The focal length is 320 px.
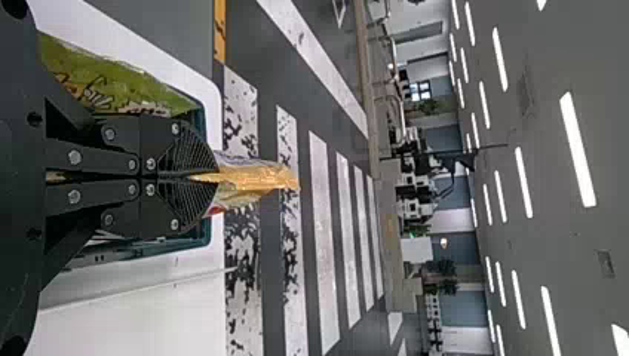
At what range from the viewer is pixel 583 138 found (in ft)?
10.89

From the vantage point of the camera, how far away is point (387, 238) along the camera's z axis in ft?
22.53

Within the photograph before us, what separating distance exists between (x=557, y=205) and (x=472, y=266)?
1033.1cm

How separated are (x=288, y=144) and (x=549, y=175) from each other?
3839 millimetres

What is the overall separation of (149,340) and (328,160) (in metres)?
3.51

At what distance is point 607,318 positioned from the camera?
129.95 inches

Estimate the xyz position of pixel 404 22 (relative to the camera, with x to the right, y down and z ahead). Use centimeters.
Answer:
(360.3, -618.8, 1288.0)

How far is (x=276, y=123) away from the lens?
2.74m

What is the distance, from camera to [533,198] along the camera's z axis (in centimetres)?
526.3

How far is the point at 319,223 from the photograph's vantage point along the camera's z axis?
133.51 inches

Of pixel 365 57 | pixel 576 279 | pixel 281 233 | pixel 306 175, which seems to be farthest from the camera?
pixel 365 57

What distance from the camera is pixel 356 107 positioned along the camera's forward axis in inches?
234.07

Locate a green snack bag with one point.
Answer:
(112, 82)

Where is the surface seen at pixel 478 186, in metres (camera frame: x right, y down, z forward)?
(5.727, 0.338, 11.212)

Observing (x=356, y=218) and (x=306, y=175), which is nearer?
(x=306, y=175)

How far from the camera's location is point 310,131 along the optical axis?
11.447 feet

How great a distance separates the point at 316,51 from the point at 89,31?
385.0cm

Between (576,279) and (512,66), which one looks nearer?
(576,279)
